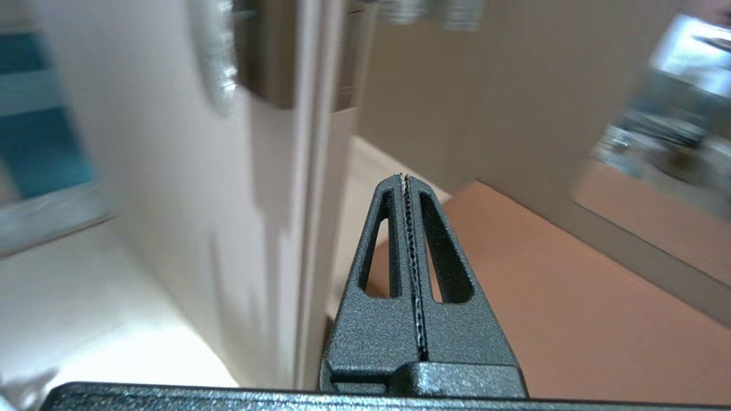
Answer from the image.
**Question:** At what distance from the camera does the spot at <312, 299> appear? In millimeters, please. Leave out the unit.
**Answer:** 514

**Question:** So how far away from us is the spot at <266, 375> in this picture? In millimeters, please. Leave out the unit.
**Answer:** 728

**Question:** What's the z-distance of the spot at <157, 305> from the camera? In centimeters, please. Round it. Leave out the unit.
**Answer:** 107

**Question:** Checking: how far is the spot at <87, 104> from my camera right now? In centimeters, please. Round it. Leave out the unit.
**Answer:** 86

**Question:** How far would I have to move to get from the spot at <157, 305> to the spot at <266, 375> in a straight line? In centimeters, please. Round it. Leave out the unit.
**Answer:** 54

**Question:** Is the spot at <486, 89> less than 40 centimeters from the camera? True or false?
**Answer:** false

